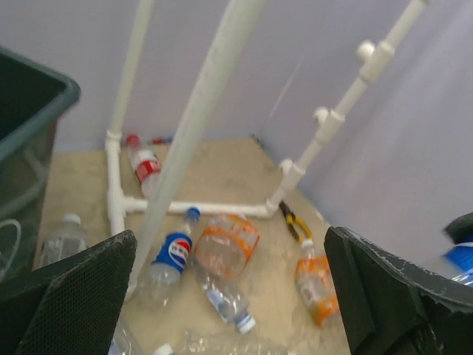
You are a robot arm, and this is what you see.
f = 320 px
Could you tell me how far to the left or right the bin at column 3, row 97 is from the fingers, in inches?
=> Left 9.9 in
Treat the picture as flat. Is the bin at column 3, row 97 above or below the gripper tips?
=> Above
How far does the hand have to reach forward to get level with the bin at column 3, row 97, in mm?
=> Roughly 202 mm
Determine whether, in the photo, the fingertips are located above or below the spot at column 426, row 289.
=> Above
